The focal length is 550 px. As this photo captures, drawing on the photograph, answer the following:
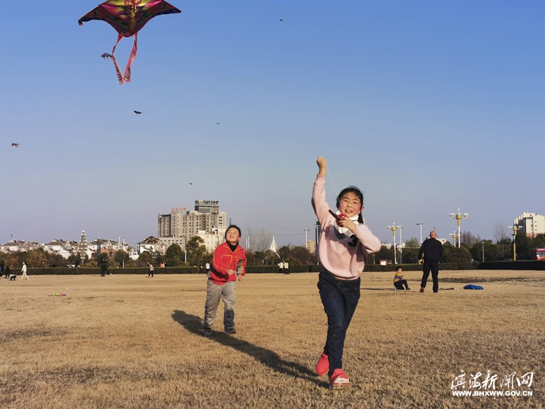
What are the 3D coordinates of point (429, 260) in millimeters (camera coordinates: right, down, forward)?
(4938, 1749, 17359)

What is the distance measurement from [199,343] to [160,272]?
60965 mm

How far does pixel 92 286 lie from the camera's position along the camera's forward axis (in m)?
28.8

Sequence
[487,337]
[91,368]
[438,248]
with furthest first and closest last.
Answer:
[438,248], [487,337], [91,368]

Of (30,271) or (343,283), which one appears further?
(30,271)

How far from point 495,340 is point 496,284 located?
51.4 ft

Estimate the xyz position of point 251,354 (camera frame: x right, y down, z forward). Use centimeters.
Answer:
(-26, 183, 677)

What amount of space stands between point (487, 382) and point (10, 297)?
17.4 metres

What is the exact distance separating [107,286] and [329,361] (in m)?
24.8

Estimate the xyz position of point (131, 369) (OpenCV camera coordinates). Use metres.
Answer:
(-1.51, 1.76, 5.91)

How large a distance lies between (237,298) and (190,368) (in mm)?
10415

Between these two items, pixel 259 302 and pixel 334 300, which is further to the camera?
pixel 259 302

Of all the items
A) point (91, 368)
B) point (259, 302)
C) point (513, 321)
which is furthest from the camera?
point (259, 302)

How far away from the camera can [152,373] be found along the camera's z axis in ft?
18.6

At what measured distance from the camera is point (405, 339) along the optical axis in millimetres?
7480

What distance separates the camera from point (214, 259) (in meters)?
9.44

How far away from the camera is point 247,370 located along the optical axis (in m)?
5.76

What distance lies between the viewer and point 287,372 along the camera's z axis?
18.3ft

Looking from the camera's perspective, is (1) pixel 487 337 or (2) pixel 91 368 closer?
(2) pixel 91 368

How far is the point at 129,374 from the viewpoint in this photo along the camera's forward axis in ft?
18.5

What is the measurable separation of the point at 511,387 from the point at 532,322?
477 centimetres

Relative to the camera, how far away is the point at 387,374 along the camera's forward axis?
210 inches

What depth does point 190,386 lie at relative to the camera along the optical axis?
5.02 metres
